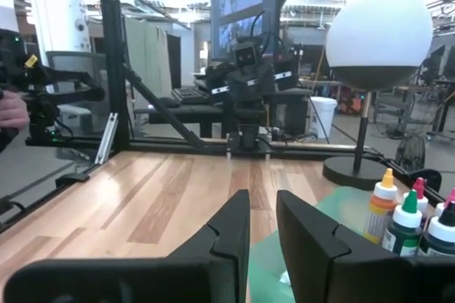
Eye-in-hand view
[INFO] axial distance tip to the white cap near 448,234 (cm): 13.8
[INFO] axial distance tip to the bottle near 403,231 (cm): 16.2
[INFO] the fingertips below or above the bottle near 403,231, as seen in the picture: above
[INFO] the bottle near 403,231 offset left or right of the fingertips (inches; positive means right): 7.0
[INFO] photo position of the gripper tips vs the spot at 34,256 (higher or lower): higher
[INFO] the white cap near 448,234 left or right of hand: right
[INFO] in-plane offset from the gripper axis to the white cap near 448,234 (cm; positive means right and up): 20.9, -12.1
